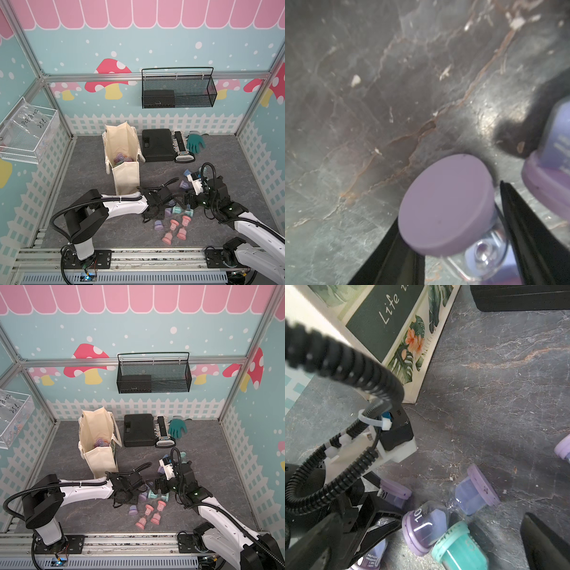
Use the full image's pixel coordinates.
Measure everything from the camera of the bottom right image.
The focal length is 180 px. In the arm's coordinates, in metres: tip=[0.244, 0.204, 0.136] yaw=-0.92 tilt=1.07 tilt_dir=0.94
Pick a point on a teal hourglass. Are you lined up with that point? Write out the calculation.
Teal hourglass: at (460, 556)
Going straight down, the gripper lands at: (488, 535)
Offset right in the image ≈ -0.020 m
Offset up in the image ≈ -0.016 m
Image right, in the arm's axes = (cos(yaw), sin(yaw)) = (cos(-0.92), sin(-0.92)) = (0.606, -0.796)
Image up, in the arm's axes = (-sin(yaw), cos(yaw)) = (0.796, 0.606)
Move = offset right × image right + offset up × image up = -0.020 × (0.606, -0.796) + (-0.016) × (0.796, 0.606) = (-0.025, 0.006) m
Target = tip + move = (0.244, 0.204) + (-0.025, 0.006) = (0.219, 0.210) m
Distance to move = √((-0.025)² + 0.006²) = 0.026 m
Lined up (within 0.02 m)? 0.026 ≥ 0.02, so no
